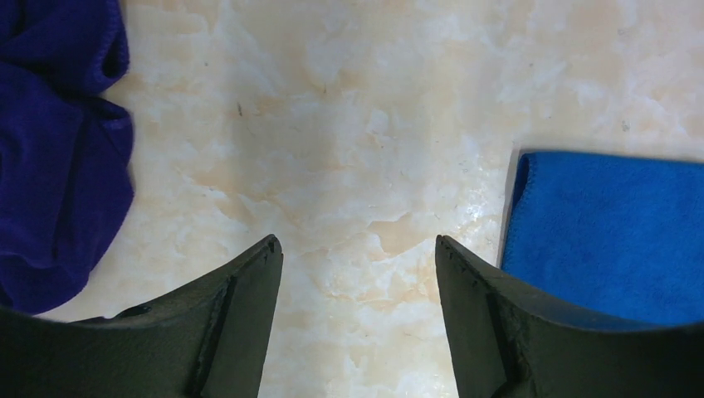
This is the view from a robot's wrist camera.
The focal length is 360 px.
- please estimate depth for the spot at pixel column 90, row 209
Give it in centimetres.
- 21.5 cm
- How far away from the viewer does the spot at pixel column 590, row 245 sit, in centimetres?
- 25.9 cm
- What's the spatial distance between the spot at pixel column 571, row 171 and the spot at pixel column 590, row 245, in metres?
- 0.058 m
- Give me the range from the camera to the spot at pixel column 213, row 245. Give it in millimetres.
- 248 mm
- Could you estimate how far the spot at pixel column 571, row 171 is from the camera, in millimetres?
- 250 mm
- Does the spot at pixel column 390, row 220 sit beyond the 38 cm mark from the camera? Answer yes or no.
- no
